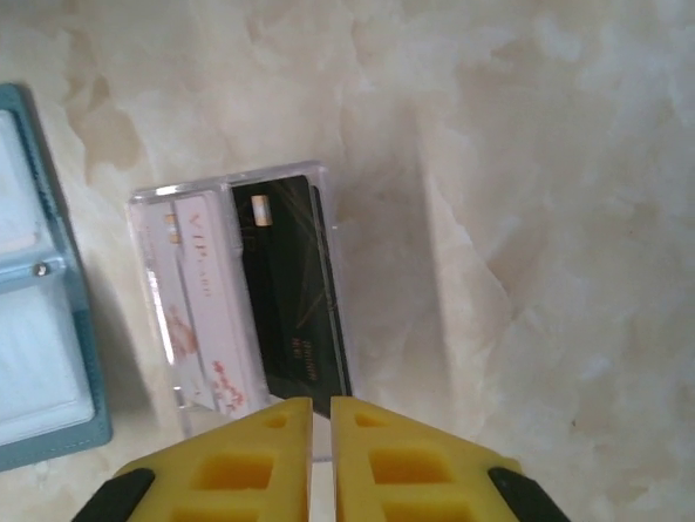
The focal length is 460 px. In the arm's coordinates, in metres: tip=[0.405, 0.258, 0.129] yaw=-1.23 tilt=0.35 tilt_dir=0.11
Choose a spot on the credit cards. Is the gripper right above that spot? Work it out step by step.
Credit cards: pixel (291, 299)
Going straight down, the gripper lands at: (305, 328)
Error right in the picture ≈ -0.004 m
Error up in the picture ≈ 0.009 m
Picture right, in the arm's axes = (cos(yaw), sin(yaw)) = (cos(-1.23), sin(-1.23)) = (0.334, -0.942)
Picture up, in the arm's axes = (-sin(yaw), cos(yaw)) = (0.942, 0.334)
Move = error right * picture right + error up * picture up = -0.004 * (0.334, -0.942) + 0.009 * (0.942, 0.334) = (0.007, 0.007) m
Goal = tip + move = (0.405, 0.258) + (0.007, 0.007) = (0.412, 0.265) m
Length of the move = sqrt(0.007^2 + 0.007^2) = 0.010 m
Lined up (within 0.02 m)? 0.010 < 0.02, so yes
